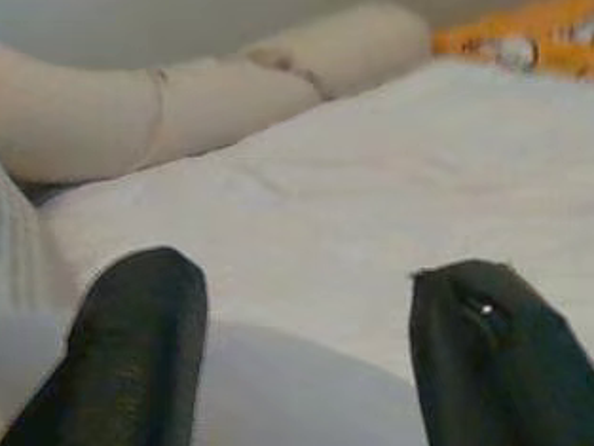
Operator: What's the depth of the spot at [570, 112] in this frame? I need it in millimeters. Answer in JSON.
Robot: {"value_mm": 921}
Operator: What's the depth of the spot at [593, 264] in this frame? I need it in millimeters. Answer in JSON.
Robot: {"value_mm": 631}
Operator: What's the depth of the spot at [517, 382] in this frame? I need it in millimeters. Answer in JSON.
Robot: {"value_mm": 72}
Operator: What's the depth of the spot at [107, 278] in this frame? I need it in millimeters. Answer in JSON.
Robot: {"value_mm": 89}
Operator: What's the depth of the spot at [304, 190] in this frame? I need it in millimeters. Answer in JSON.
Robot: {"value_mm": 885}
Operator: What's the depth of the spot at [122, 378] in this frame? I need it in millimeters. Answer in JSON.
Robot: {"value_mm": 69}
